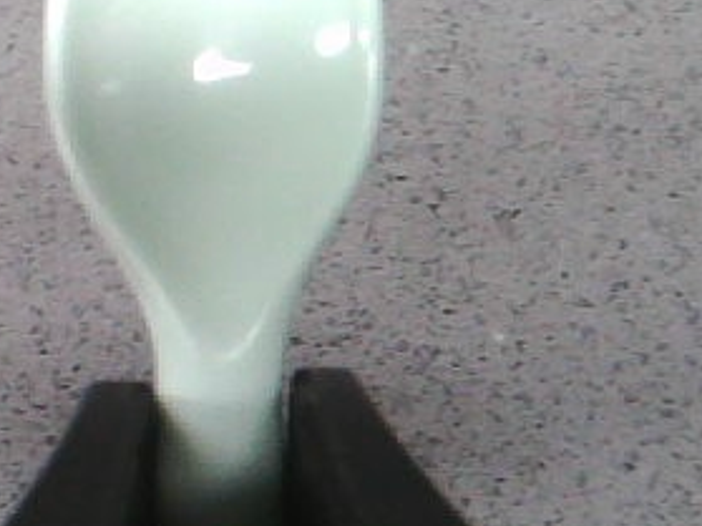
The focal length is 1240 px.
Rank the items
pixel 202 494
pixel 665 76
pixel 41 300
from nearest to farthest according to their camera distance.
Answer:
pixel 202 494
pixel 41 300
pixel 665 76

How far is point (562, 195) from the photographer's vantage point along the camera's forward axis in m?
0.362

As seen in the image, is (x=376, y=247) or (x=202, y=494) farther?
(x=376, y=247)

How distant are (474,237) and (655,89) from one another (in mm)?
71

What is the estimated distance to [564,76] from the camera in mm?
370

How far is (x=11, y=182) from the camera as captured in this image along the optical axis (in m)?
0.346

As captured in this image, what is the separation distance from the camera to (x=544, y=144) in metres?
0.365

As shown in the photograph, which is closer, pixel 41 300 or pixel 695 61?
pixel 41 300

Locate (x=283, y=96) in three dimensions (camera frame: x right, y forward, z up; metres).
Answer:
(-0.006, 0.115, 0.015)

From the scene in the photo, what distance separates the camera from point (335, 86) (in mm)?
116

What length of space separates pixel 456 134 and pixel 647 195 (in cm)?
5.6

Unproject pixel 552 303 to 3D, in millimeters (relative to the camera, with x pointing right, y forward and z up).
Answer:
(55, 354, -11)

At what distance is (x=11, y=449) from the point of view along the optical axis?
331 mm

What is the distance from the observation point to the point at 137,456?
10.0 cm

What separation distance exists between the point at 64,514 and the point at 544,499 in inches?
10.45

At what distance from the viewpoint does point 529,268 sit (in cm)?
35.6

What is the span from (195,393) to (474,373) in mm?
239

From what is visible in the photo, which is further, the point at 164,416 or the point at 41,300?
the point at 41,300

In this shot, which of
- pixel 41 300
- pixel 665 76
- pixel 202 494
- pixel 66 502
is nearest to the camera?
pixel 66 502

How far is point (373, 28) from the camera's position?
0.389 feet

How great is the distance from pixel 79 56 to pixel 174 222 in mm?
18

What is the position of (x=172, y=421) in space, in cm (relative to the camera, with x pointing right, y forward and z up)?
(-1.6, 11.4, -1.4)
